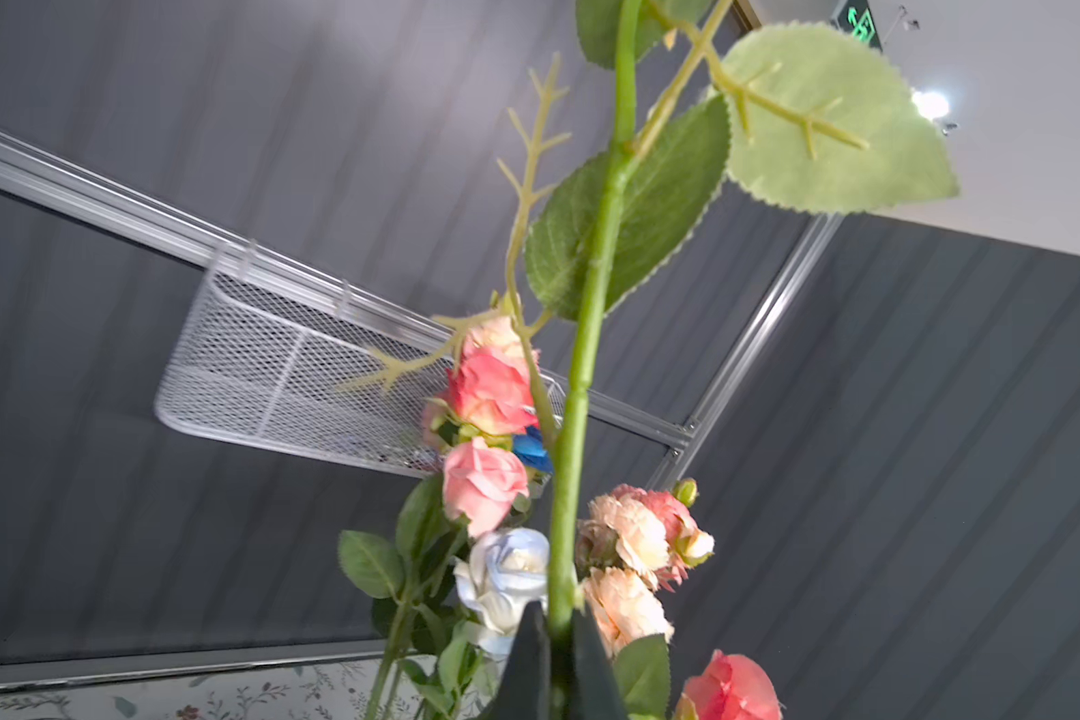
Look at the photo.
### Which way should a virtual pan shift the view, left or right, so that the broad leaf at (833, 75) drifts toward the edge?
Left.

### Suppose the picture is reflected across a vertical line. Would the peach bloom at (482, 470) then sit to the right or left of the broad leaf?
Right.

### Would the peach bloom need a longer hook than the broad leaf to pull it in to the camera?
Yes.

